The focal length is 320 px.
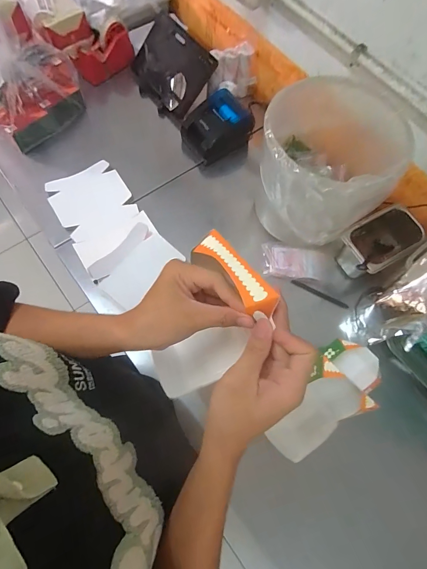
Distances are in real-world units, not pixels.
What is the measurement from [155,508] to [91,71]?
42.50 inches

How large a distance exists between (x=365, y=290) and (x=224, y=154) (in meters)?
0.50

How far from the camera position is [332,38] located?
0.69m

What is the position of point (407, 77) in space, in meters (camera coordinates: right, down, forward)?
(0.351, -0.371, 0.608)

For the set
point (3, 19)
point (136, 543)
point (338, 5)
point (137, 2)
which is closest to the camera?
point (136, 543)

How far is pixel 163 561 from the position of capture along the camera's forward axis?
291 mm

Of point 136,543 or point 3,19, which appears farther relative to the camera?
point 3,19

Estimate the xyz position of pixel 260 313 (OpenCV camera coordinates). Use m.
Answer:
(0.044, 0.029, 0.300)

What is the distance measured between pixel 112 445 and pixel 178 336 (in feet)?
0.40

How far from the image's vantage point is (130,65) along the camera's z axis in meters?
0.93

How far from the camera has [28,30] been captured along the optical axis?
30.77 inches

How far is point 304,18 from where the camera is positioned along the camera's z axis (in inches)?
27.66

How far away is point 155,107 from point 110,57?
174 mm

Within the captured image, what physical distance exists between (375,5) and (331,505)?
124.0 cm

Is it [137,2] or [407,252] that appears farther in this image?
[137,2]

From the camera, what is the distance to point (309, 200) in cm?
56.7

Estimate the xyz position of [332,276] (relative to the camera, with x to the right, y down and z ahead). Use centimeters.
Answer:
(27.1, -1.5, 73.6)

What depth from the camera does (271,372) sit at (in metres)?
0.29

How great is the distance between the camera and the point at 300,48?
0.75m

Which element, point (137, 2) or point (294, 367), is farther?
point (137, 2)

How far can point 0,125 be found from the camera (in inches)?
31.07

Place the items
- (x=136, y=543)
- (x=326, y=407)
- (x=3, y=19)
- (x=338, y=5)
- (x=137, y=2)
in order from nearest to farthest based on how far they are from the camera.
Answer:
(x=136, y=543)
(x=326, y=407)
(x=338, y=5)
(x=3, y=19)
(x=137, y=2)

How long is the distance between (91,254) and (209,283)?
472mm
